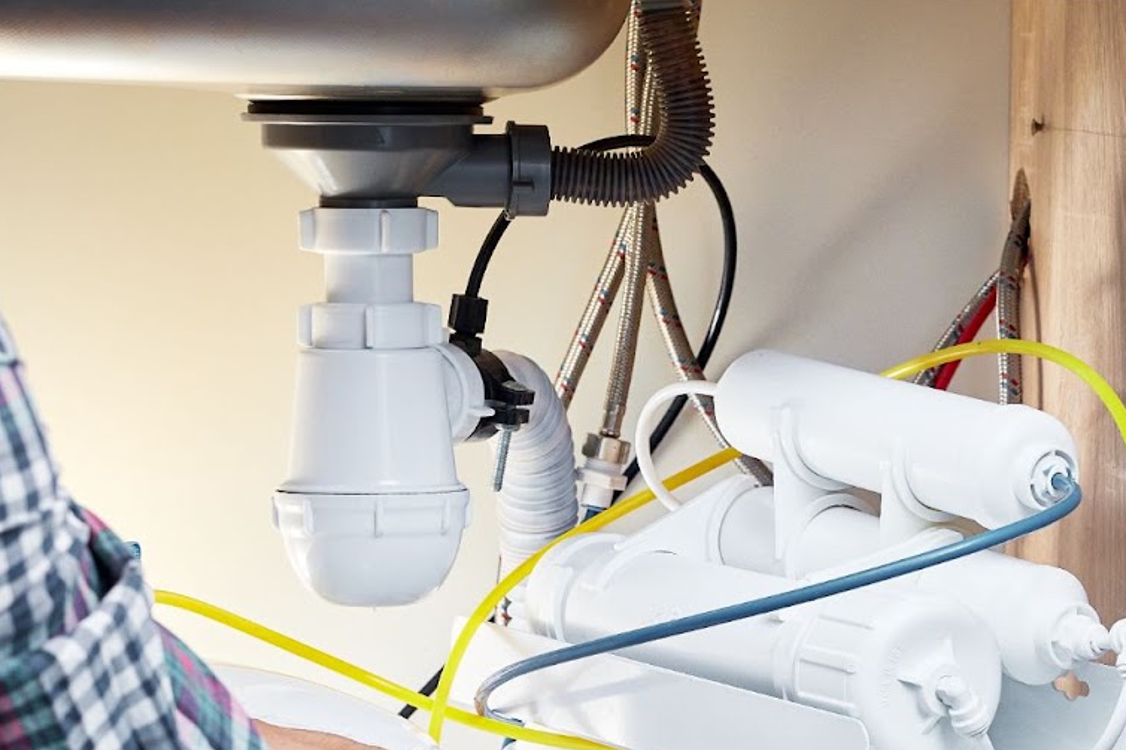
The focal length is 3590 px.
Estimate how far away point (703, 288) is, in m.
1.936
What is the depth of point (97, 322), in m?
1.898
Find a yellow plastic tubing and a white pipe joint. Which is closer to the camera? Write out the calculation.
Yellow plastic tubing: at (637, 504), depth ≈ 184.4 cm
White pipe joint: at (375, 413), depth ≈ 164.8 cm
Depths: 164.8 < 184.4
Answer: white pipe joint
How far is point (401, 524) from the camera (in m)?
1.653
